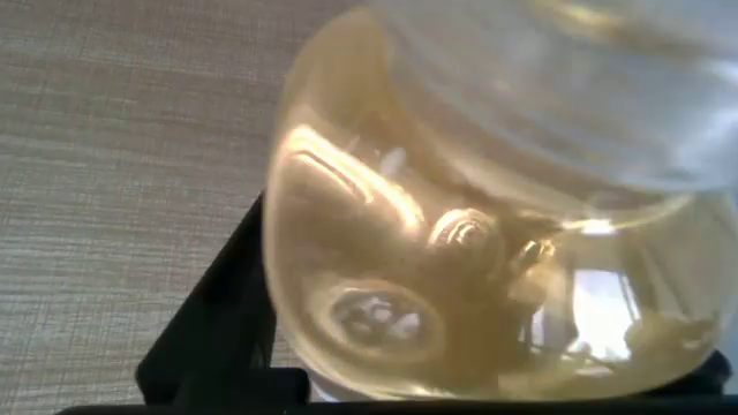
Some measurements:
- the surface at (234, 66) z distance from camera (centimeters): 22
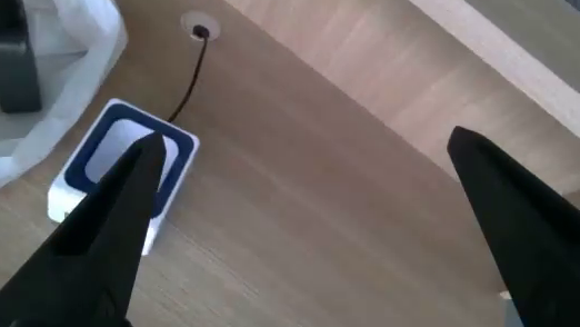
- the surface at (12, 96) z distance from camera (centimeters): 33
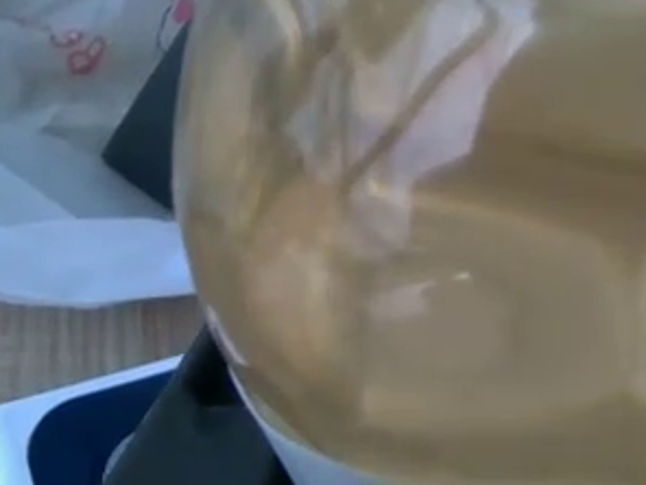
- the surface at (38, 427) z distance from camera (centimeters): 17
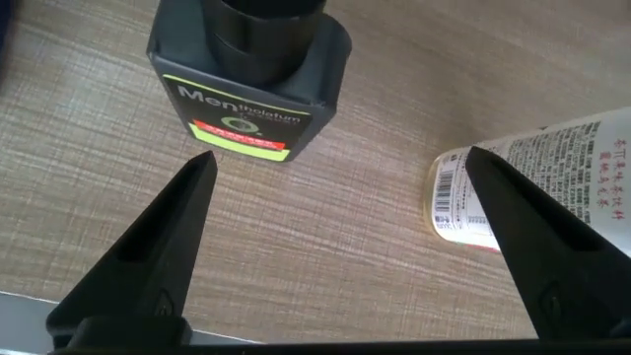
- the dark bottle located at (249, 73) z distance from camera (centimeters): 8
